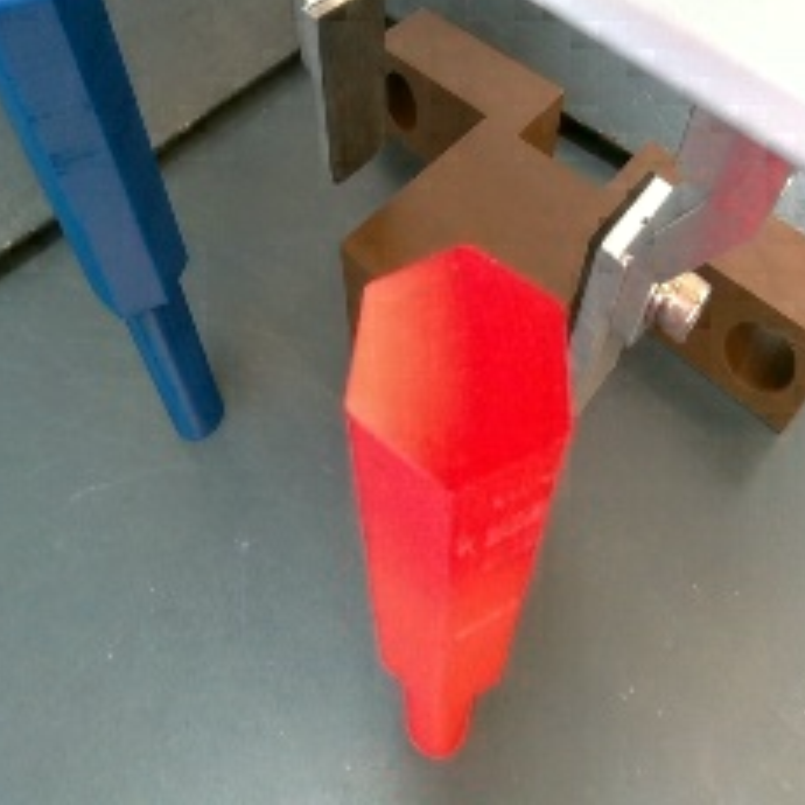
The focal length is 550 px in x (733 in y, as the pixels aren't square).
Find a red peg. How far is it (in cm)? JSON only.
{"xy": [460, 404], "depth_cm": 4.9}
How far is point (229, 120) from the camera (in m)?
0.247
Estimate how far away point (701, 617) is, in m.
0.141
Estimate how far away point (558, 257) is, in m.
0.161
